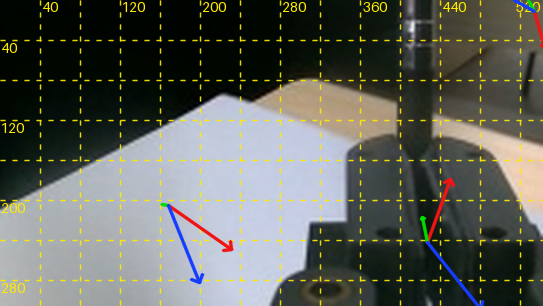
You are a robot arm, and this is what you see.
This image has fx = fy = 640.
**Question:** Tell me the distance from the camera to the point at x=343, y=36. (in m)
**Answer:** Around 1.297 m.

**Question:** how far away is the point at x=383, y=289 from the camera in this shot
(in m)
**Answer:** Around 0.078 m.

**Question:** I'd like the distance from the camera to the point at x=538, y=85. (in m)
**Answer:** Around 1.959 m.

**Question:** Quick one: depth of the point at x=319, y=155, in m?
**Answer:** Around 0.502 m.

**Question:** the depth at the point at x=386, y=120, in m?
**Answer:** Around 0.576 m.

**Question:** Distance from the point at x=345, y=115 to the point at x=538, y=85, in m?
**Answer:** Around 1.585 m.

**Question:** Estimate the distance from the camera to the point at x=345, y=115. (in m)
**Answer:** Around 0.600 m.

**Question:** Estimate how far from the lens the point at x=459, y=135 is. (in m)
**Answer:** Around 0.525 m.

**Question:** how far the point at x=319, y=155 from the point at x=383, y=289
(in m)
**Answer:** Around 0.425 m.

